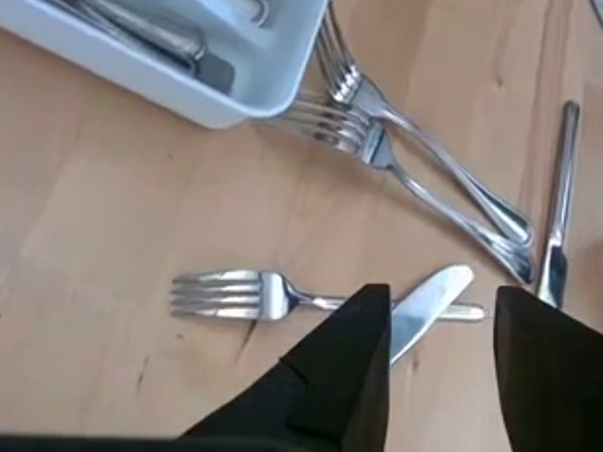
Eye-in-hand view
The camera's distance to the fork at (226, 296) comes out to 11.0 inches.
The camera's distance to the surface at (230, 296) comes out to 11.0 inches.
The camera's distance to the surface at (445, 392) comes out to 12.7 inches.
